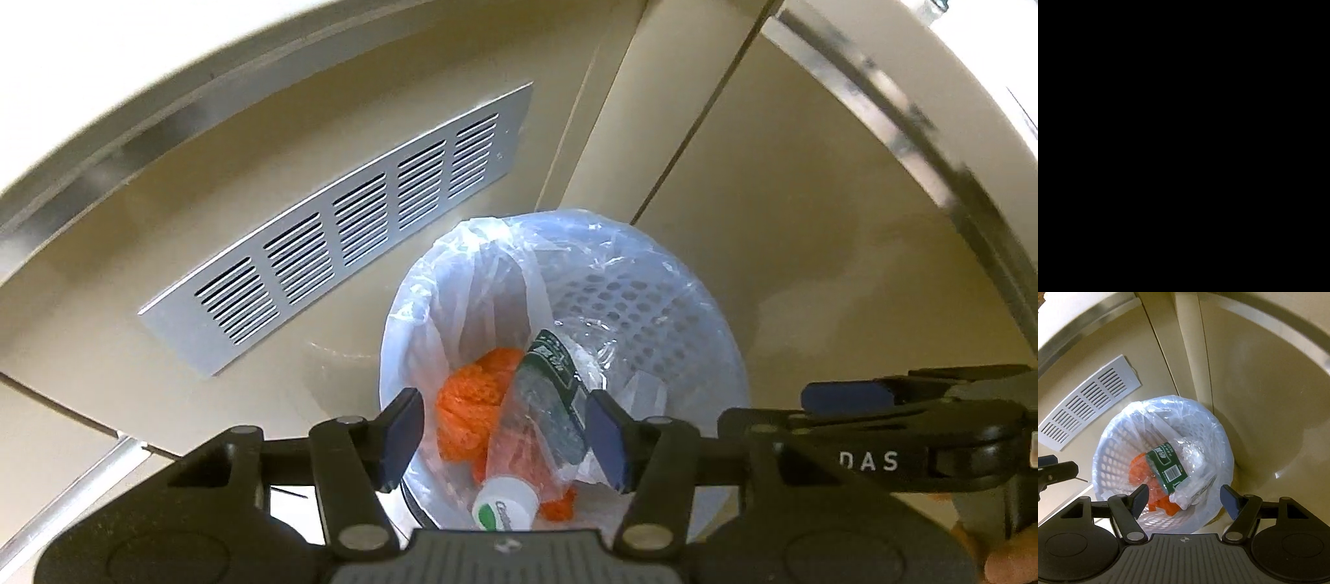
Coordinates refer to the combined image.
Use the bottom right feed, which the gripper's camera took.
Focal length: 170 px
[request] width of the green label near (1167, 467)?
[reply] approximately 0.06 m
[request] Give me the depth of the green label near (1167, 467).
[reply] approximately 0.31 m
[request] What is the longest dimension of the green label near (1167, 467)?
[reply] approximately 0.08 m
